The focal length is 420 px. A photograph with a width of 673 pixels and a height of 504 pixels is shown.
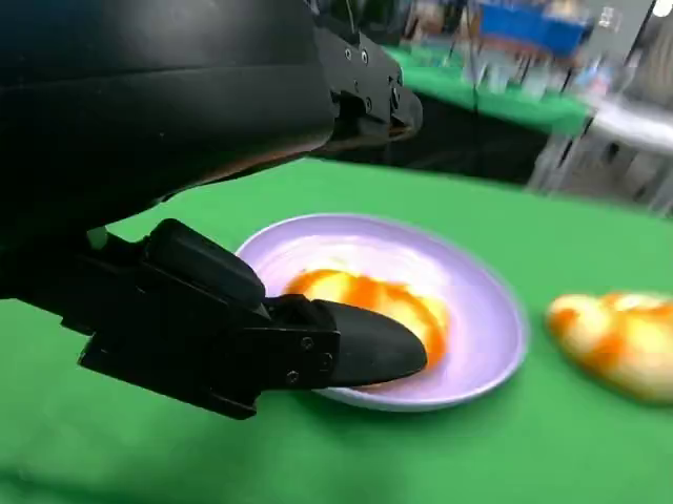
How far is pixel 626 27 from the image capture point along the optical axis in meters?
1.10

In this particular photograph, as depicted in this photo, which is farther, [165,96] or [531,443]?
[531,443]

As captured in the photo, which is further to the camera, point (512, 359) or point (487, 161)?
point (487, 161)

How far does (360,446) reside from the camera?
19.9 cm

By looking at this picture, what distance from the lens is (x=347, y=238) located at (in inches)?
13.96

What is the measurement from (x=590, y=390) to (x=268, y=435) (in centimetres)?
20.5

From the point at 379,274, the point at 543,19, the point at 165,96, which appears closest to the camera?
the point at 165,96

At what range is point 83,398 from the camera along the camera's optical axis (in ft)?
0.64

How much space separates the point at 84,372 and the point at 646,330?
1.090ft

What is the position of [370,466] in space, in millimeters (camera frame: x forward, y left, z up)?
(191, -13, -99)

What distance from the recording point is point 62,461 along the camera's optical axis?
0.552ft

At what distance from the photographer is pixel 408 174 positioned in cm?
58.2

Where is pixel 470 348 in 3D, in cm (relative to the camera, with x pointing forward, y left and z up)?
(26.6, -8.2, -6.1)

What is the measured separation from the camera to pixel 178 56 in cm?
6.0

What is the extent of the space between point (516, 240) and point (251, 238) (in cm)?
29.4

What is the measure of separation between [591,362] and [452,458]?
133 mm

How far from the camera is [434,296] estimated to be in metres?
0.31

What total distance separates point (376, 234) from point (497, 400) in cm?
16.8

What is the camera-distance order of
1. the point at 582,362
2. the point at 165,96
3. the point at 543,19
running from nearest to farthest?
the point at 165,96, the point at 582,362, the point at 543,19

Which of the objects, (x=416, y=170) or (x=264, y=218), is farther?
(x=416, y=170)

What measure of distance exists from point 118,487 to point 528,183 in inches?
40.13

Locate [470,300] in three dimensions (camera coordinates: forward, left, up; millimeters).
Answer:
(308, -95, -35)

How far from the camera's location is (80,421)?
18.4 cm
